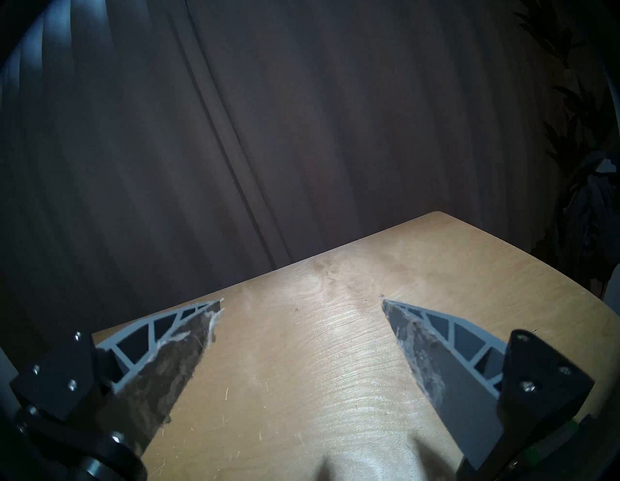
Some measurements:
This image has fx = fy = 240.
* **camera depth of the surface at (385, 443) (cm):** 20
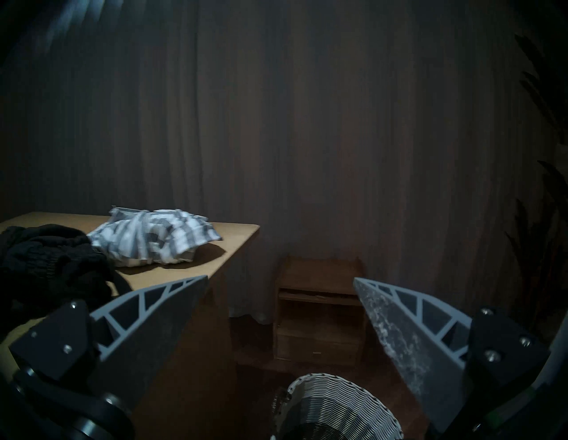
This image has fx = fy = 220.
* **camera depth of the surface at (282, 343) (cm):** 95
